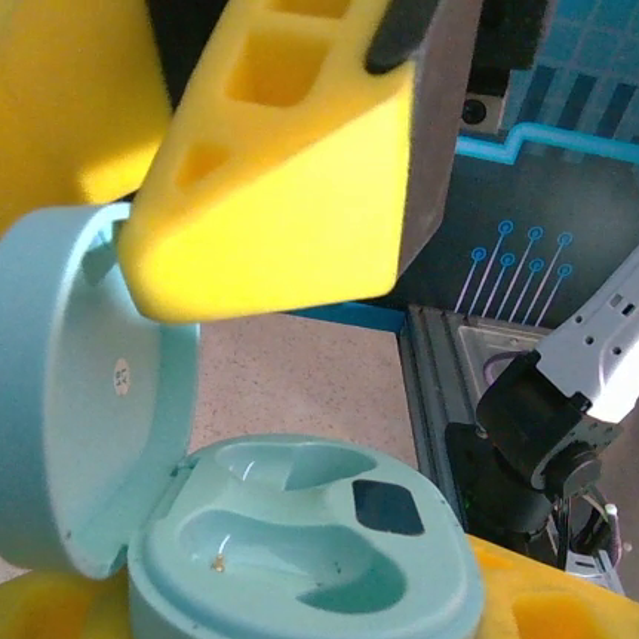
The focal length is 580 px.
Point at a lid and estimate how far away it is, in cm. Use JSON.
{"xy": [116, 406], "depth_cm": 6.9}
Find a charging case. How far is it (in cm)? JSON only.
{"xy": [304, 577], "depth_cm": 6.0}
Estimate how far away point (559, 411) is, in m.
0.378
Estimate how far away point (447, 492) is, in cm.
49.3
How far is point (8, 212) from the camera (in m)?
0.084
